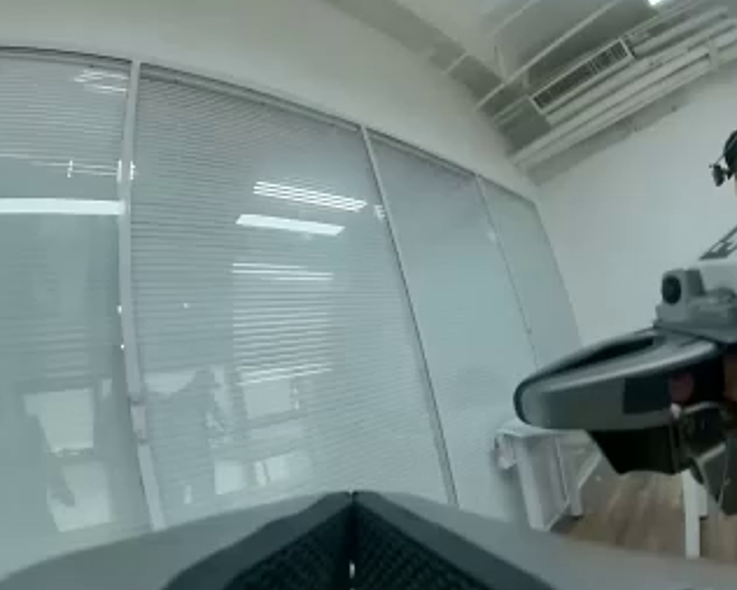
- Say the depth of the surface at [68, 122]. Give it in centimeters. A rough figure will do. Tell me briefly.
- Roughly 74 cm.
- Give an estimate of the distance between the surface at [232, 164] and the surface at [320, 369]. Give it in centimeters. A rough figure will do. Tell me briefly.
- Around 70 cm.
- Between the surface at [495, 17] and the surface at [250, 162], which is at greater depth? Answer in a sentence.
- The surface at [495, 17] is further away.
